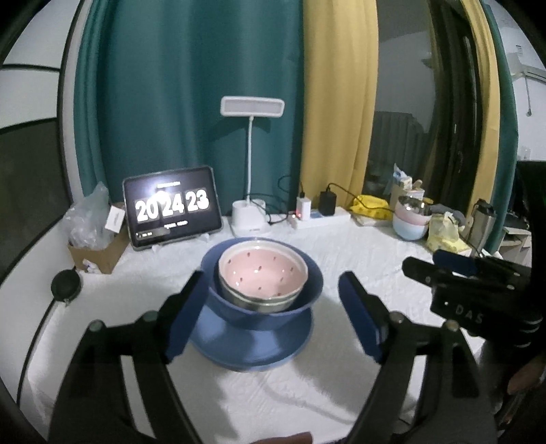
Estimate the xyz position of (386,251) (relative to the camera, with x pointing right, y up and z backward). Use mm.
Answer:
(299, -82, -481)

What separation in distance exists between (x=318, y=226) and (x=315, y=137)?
258mm

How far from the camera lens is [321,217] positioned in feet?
1.984

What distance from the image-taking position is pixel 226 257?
0.954ft

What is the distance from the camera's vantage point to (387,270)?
414 mm

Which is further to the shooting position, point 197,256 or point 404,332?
point 197,256

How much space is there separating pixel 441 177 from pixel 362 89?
943 millimetres

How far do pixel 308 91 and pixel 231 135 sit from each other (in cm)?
24.1

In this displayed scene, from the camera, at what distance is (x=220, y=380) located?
205 millimetres

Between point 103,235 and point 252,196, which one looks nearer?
point 103,235

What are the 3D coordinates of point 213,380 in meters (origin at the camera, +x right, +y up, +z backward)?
(-0.074, -0.207, -0.204)

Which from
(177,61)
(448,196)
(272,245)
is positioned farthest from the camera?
(448,196)

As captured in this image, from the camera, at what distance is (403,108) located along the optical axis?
918mm

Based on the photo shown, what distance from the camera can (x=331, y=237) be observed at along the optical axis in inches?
21.72

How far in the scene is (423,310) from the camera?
11.51 inches

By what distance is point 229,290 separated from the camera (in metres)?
0.238

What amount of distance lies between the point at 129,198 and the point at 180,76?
346mm

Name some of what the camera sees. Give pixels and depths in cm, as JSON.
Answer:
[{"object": "blue plate", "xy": [253, 345], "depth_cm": 24.9}, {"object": "white-clothed table", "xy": [341, 393], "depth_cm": 18.6}, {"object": "metal bowl", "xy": [256, 302], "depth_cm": 23.4}]
